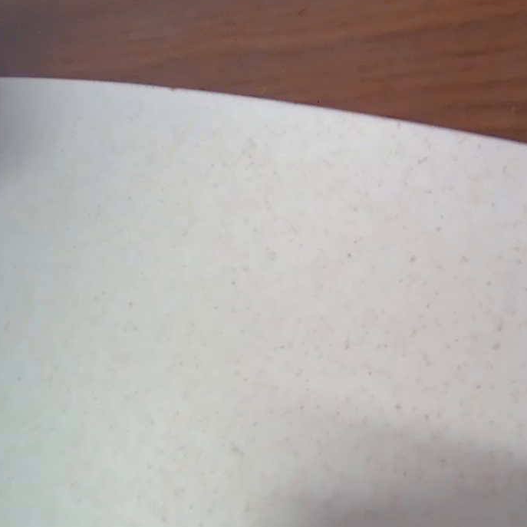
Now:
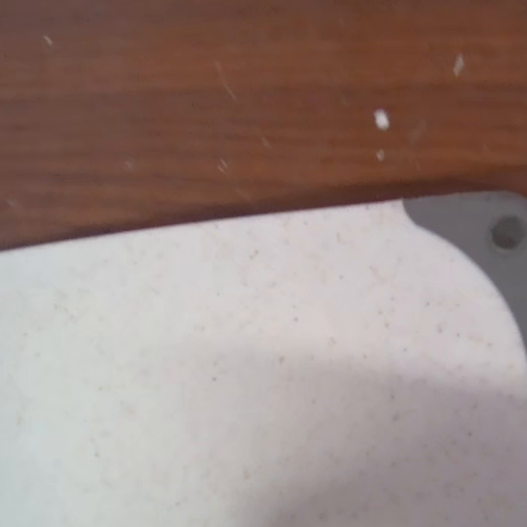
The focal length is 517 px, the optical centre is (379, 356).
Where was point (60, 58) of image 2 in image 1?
out of view
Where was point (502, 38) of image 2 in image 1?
out of view
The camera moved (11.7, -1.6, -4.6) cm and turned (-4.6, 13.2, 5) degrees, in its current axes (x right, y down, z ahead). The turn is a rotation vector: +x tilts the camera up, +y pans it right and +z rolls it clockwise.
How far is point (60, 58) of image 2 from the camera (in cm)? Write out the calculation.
Same point in image 1: out of view, so can't triangulate
Estimated depth ≈ 19.2 cm
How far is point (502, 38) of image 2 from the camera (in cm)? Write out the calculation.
Same point in image 1: out of view, so can't triangulate
Estimated depth ≈ 16.1 cm
